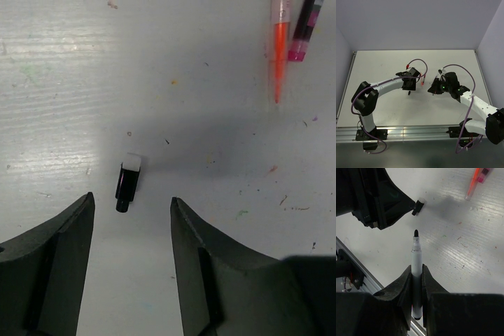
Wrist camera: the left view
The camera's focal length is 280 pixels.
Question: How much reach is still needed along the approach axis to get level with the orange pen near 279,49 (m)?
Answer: Around 0.076 meters

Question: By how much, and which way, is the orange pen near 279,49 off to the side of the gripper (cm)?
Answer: Right: 8.5 centimeters

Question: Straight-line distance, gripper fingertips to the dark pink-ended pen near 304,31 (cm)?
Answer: Around 13.7 centimeters

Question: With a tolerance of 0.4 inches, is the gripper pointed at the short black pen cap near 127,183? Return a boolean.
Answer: False

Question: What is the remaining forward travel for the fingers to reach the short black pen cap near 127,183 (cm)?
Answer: Around 2.9 centimeters

